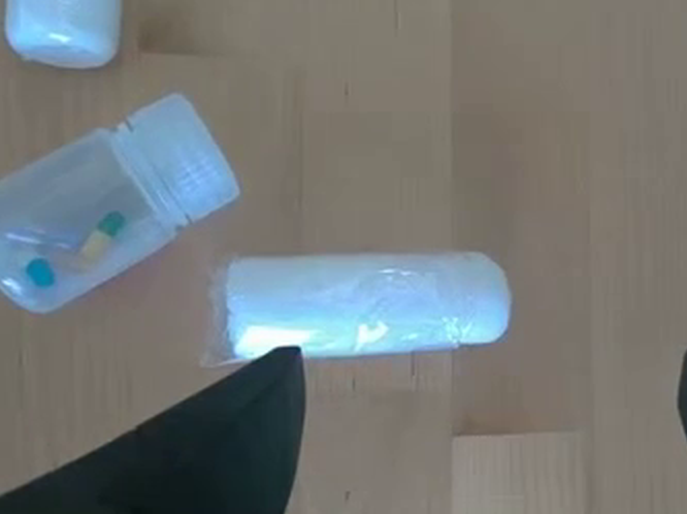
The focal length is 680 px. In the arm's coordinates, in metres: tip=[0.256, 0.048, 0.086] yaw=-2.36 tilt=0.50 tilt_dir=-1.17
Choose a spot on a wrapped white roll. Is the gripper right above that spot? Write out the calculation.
Wrapped white roll: at (364, 302)
Going straight down, the gripper lands at: (395, 380)
Gap right in the image ≈ -0.012 m
Gap up in the image ≈ 0.022 m
Image right, in the arm's axes = (cos(yaw), sin(yaw)) = (cos(-2.36), sin(-2.36)) = (-0.710, -0.704)
Image up, in the arm's axes = (-sin(yaw), cos(yaw)) = (0.704, -0.710)
Move = gap right * image right + gap up * image up = -0.012 * (-0.710, -0.704) + 0.022 * (0.704, -0.710) = (0.024, -0.007) m
Target = tip + move = (0.256, 0.048) + (0.024, -0.007) = (0.280, 0.041) m
Length of the move = sqrt(0.024^2 + (-0.007)^2) = 0.025 m
Lined up (within 0.02 m)? 0.025 >= 0.02, so no
